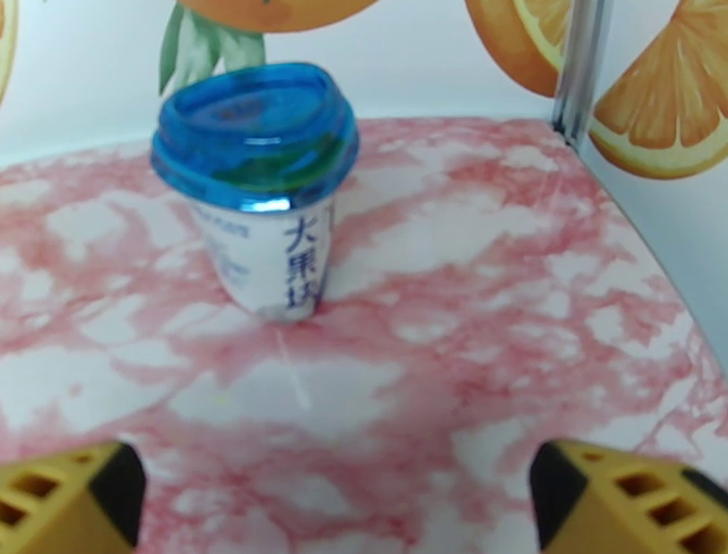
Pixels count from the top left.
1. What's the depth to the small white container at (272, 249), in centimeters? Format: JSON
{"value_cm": 18.9}
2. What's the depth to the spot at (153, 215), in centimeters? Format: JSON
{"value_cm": 29.9}
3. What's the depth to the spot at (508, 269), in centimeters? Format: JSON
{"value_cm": 27.0}
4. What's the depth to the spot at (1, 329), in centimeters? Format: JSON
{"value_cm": 21.8}
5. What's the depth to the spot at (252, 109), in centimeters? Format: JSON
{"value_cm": 17.9}
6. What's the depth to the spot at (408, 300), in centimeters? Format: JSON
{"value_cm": 25.1}
